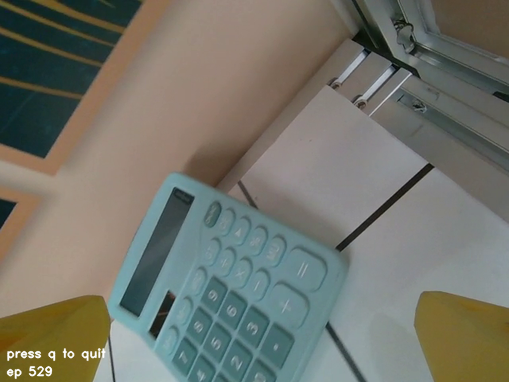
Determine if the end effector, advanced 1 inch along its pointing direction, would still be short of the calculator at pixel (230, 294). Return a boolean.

True

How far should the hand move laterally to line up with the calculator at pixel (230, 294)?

0.6 inches to the left

